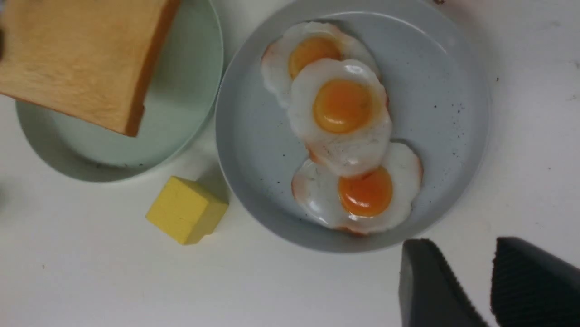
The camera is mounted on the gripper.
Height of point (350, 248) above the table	16 mm
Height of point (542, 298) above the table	183 mm
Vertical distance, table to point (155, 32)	53 mm
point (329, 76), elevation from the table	20 mm
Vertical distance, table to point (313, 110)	21 mm
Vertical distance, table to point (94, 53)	52 mm
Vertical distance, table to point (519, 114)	0 mm
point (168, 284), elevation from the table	0 mm
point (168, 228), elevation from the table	36 mm
